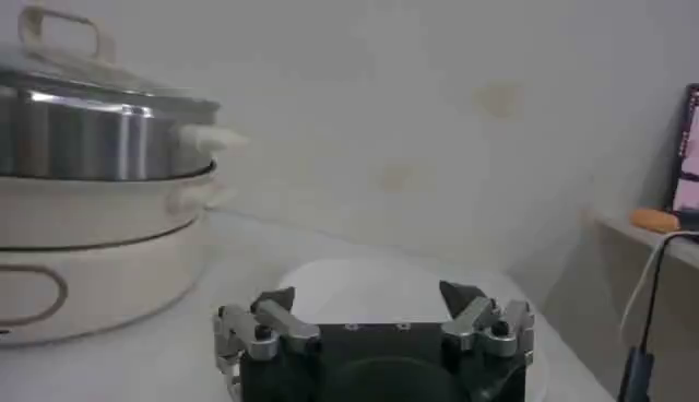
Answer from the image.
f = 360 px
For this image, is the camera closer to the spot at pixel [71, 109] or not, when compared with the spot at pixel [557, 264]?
Yes
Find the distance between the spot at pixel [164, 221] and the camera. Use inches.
Roughly 13.5 inches
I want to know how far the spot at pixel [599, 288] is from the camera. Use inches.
Roughly 28.0 inches
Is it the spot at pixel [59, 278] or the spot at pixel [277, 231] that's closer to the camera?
The spot at pixel [59, 278]
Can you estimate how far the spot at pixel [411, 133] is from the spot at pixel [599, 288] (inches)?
Roughly 19.5 inches
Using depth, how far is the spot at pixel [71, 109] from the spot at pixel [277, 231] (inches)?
Roughly 17.3 inches
